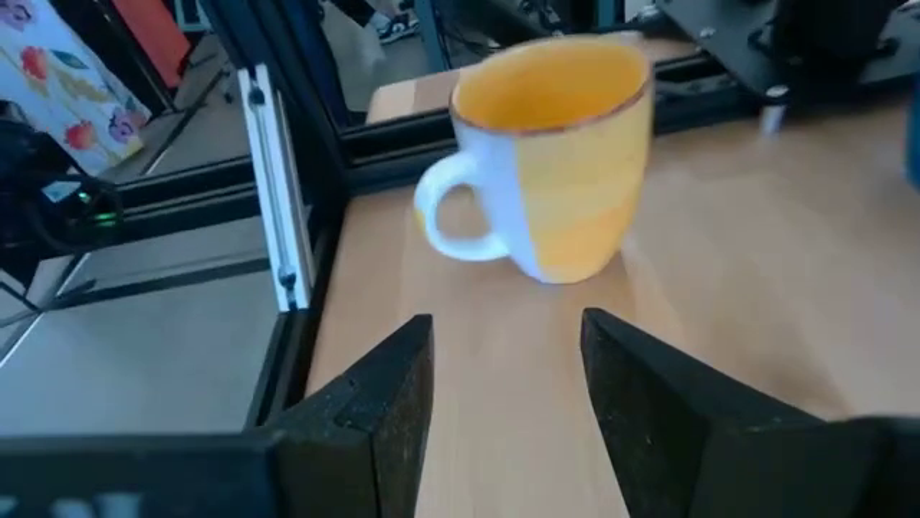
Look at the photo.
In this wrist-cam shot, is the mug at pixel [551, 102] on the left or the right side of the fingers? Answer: right
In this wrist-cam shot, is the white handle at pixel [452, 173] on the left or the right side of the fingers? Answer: left
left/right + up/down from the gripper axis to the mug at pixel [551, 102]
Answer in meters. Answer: right: 0.035m / up: 0.047m
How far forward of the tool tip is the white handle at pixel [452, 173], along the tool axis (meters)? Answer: 0.111m
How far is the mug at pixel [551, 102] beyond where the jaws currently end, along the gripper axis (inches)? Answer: 6.0in
